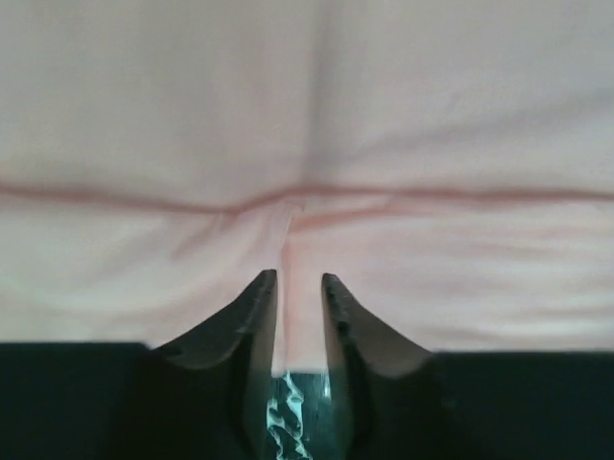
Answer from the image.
Query: What's the distance to pixel x=447, y=298 from the camera position?
[A] 12.8 cm
[B] 20.9 cm
Result: [B] 20.9 cm
Query: quick q: pixel x=341, y=24 under 7 cm from the cam?
[A] No
[B] Yes
Result: [A] No
Query: For this image, determine the depth of pixel x=22, y=18.
[A] 5.5 cm
[B] 9.3 cm
[C] 3.3 cm
[D] 15.8 cm
Result: [D] 15.8 cm
Query: How much distance separates the camera from pixel x=387, y=17?
[A] 15.8 cm
[B] 10.7 cm
[C] 7.2 cm
Result: [A] 15.8 cm
Query: How far into the scene is pixel x=592, y=1, counting from the camera?
[A] 4.7 cm
[B] 15.5 cm
[C] 8.5 cm
Result: [B] 15.5 cm
Query: Which has the lower depth value, pixel x=163, y=383 or pixel x=356, y=435?
[A] pixel x=163, y=383
[B] pixel x=356, y=435
Result: [A] pixel x=163, y=383
